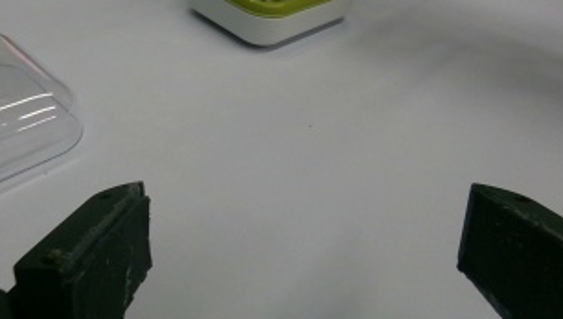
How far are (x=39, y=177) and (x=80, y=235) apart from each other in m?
0.143

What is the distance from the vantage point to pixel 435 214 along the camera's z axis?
221 mm

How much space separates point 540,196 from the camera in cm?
24.9

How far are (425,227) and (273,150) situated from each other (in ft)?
0.308

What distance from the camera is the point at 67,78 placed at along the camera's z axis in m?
0.245

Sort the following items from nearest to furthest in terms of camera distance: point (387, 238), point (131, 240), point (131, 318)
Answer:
point (131, 240) < point (131, 318) < point (387, 238)

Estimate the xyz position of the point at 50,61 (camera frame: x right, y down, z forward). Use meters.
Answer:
(-0.148, -0.062, 0.254)

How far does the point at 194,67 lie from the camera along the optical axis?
27.8cm

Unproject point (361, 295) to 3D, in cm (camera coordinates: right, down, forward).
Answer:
(3.6, 6.1, 17.6)

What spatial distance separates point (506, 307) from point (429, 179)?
16.1cm

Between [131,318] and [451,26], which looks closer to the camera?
[131,318]

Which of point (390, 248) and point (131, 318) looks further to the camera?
point (390, 248)

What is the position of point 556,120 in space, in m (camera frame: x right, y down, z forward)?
(0.217, -0.030, 0.321)

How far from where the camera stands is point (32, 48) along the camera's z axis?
25.9 centimetres

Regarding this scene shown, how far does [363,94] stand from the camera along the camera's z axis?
29.4 cm

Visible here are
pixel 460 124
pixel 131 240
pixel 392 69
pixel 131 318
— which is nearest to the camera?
pixel 131 240

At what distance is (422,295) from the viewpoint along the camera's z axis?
0.598ft

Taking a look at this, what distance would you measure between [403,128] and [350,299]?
0.140 meters

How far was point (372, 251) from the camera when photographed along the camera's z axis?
19.5cm

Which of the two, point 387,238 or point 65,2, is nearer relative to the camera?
point 387,238

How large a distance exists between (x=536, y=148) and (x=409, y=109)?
0.094m

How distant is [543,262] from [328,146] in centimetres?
17.2

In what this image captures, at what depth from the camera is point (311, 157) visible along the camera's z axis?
235 mm
